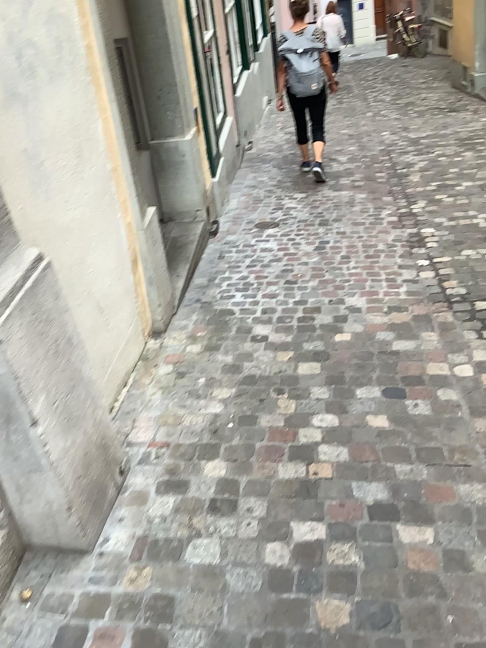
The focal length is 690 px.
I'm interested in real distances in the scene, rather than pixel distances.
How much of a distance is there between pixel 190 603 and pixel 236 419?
881 mm

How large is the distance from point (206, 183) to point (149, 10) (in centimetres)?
119

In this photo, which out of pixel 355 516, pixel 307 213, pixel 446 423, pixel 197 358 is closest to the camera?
pixel 355 516

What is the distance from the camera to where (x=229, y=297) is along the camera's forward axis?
3707 millimetres

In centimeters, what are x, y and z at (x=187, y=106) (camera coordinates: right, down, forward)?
(-36, -140, 435)

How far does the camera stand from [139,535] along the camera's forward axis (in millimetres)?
2065

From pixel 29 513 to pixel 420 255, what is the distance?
2806 mm

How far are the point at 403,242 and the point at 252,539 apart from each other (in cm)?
272

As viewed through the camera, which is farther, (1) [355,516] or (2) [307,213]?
(2) [307,213]

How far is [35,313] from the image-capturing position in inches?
71.9

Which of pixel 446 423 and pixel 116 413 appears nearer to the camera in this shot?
pixel 446 423

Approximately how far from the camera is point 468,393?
8.86 feet

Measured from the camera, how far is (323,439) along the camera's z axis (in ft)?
8.13

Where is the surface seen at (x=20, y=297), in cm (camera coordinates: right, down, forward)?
(-59, -7, 180)

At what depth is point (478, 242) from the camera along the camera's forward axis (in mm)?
4191

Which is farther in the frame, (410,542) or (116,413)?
(116,413)

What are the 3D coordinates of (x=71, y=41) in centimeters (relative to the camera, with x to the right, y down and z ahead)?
(-62, -101, 240)

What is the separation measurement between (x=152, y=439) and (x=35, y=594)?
0.76 meters

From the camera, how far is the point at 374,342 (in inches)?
123

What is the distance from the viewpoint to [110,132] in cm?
273

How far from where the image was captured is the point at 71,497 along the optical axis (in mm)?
2031

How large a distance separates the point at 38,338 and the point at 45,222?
1.61ft

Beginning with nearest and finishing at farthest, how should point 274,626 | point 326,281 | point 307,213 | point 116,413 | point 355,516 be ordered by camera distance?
1. point 274,626
2. point 355,516
3. point 116,413
4. point 326,281
5. point 307,213
